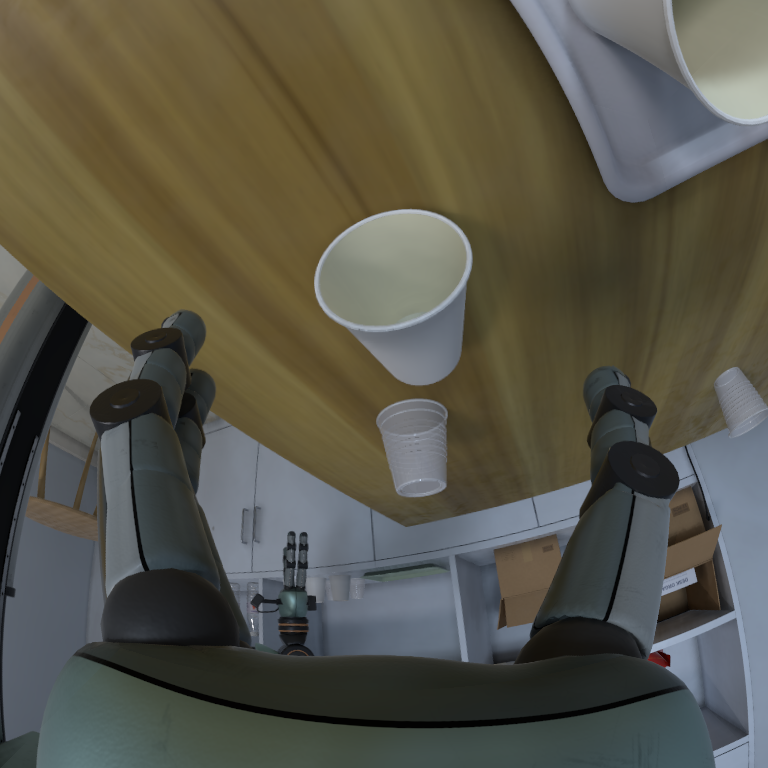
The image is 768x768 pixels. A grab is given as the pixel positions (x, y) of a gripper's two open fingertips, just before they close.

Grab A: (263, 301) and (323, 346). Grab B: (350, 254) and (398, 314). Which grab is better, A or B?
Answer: B

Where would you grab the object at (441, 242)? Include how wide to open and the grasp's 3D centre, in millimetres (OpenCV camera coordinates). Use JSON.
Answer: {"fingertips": [[391, 259], [401, 300]], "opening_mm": 27, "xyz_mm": [6, -49, 182]}

